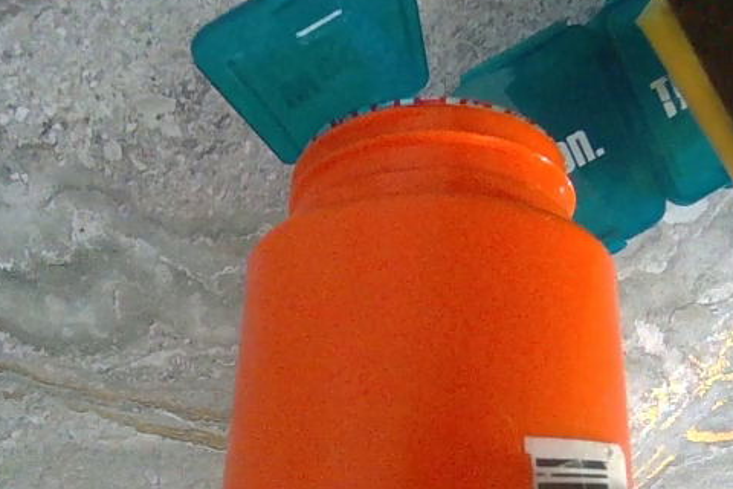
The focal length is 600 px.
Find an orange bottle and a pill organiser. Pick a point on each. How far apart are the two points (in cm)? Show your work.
Orange bottle: pixel (422, 424), depth ≈ 5.8 cm
Pill organiser: pixel (590, 164), depth ≈ 10.7 cm
Offset across the image ≈ 4.9 cm
Depth offset = 10.7 - 5.8 = 4.9 cm
Distance = √(offset across the image² + depth offset²) = √(4.9² + 4.9²) = 6.9 cm
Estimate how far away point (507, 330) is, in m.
0.062
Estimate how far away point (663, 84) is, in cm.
10.3
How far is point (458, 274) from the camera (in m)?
0.062
